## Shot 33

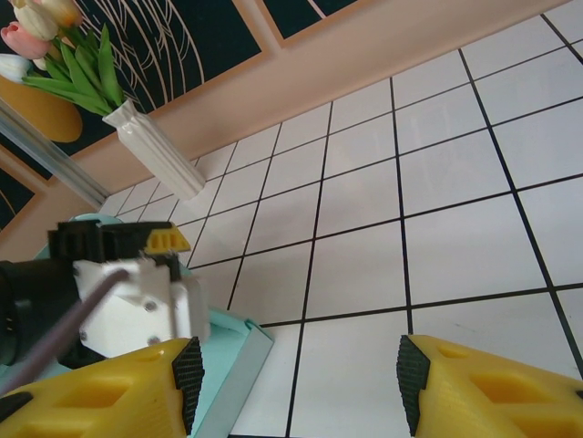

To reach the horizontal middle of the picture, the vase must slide right.
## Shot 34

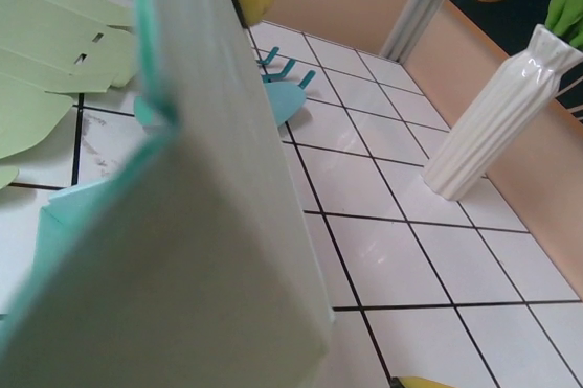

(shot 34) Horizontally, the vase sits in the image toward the right.
